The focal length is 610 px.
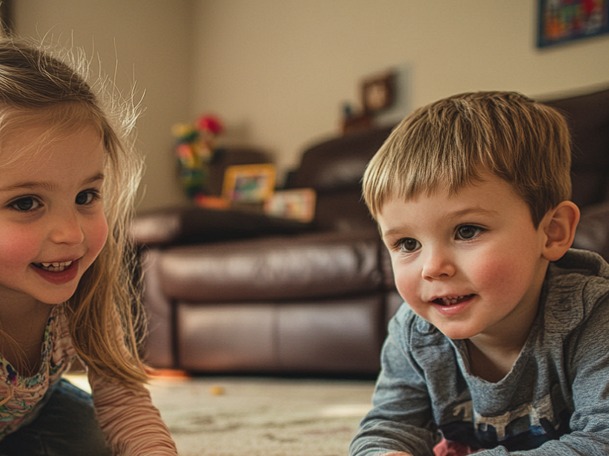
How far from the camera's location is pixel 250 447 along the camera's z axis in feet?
3.04

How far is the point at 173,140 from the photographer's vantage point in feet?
13.5

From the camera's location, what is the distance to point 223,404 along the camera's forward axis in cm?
138

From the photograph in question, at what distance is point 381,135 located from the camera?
102 inches

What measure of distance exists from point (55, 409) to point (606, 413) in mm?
750

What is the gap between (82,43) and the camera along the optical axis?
353 centimetres

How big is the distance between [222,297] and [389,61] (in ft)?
6.05

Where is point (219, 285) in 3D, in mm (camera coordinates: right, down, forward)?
(-258, 176, 1845)

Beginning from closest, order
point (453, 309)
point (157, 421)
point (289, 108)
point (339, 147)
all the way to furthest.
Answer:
point (453, 309) → point (157, 421) → point (339, 147) → point (289, 108)

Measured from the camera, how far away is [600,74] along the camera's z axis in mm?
2514

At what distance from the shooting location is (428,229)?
65 cm

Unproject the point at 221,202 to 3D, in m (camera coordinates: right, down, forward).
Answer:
(-0.46, -0.14, 3.37)

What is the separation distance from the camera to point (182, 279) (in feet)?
6.25

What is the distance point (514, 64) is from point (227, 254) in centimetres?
169

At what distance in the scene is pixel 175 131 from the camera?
158 inches

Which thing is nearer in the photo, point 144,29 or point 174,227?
point 174,227

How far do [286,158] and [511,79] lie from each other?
4.71 feet

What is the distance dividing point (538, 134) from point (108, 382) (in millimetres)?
634

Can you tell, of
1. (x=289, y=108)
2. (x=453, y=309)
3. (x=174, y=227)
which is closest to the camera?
(x=453, y=309)

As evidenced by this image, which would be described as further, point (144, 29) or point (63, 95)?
point (144, 29)

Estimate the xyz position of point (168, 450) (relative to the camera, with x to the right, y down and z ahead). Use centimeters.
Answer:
(-17, 28, 75)

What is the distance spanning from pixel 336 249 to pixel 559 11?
5.46 ft

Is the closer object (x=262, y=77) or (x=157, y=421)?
(x=157, y=421)
